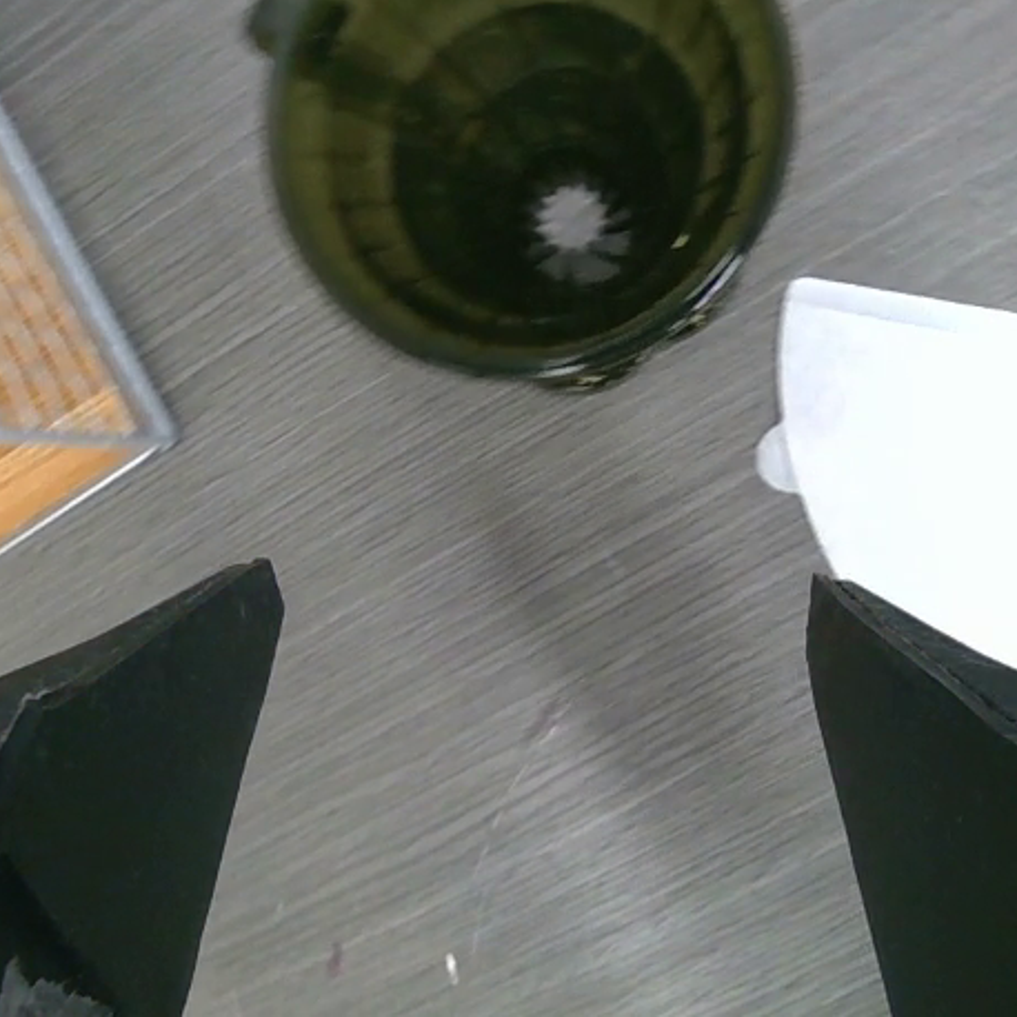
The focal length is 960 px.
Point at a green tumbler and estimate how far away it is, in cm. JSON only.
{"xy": [531, 105], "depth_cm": 24.0}
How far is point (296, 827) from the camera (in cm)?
28.3
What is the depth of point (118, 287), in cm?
28.9
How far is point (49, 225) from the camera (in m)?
0.286
